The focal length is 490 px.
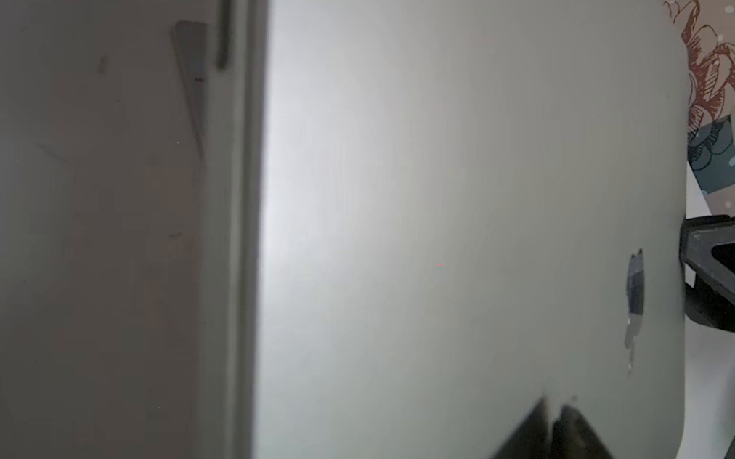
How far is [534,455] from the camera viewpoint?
0.304 feet

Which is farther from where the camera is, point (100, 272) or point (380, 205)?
point (100, 272)

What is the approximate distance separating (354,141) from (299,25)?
0.040ft

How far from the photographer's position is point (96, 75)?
0.178 m

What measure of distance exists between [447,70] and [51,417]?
0.142 m

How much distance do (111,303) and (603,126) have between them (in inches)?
5.88

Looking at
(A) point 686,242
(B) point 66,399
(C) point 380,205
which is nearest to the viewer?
(C) point 380,205

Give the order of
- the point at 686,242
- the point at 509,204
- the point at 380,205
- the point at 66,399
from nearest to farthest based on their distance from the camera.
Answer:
the point at 380,205 → the point at 509,204 → the point at 66,399 → the point at 686,242

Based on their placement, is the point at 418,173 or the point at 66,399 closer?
the point at 418,173

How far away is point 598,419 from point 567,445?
4.3 centimetres

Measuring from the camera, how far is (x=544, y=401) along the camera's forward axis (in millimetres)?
94

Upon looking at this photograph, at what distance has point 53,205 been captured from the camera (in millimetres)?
161

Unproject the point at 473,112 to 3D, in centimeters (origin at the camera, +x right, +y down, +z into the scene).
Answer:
(1.5, -1.6, 6.8)

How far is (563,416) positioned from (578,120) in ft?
0.182

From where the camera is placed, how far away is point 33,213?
0.518 ft

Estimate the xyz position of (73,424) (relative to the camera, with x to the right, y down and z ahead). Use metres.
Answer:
(-0.076, 0.046, 0.152)

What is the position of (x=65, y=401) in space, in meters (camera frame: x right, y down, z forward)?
(-0.079, 0.041, 0.152)

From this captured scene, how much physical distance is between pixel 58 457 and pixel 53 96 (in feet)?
0.323

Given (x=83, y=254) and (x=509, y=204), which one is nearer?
(x=509, y=204)

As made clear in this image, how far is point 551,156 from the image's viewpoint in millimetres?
92

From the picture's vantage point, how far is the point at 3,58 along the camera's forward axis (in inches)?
6.43

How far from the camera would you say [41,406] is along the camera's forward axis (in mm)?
149

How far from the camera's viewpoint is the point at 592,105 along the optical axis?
4.14 inches
